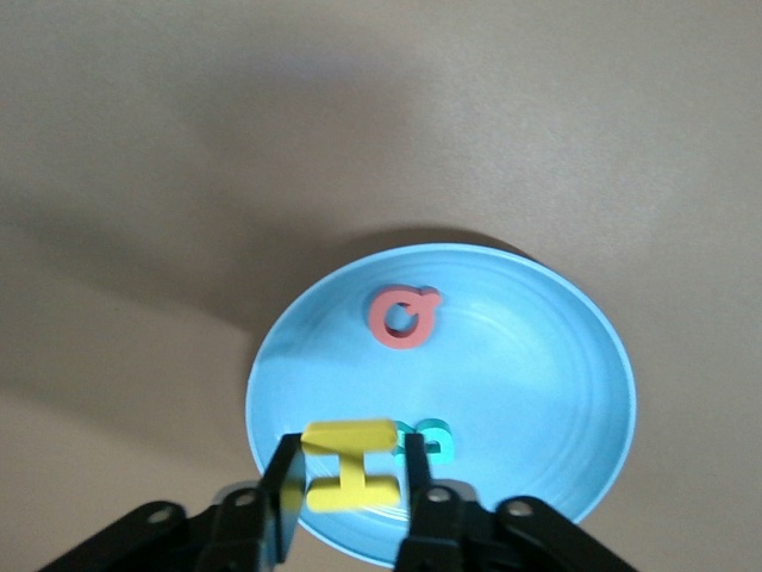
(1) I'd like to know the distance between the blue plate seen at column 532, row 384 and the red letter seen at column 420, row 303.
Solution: 3 inches
